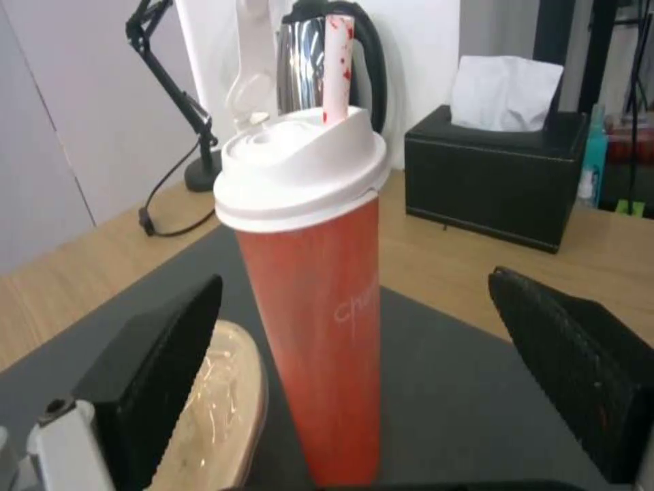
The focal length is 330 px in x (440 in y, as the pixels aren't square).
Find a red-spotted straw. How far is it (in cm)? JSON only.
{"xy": [338, 65], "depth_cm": 13.3}
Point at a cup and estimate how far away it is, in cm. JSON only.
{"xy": [319, 327], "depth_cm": 16.4}
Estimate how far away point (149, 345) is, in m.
0.084
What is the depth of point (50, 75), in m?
0.874
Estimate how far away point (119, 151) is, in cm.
100.7
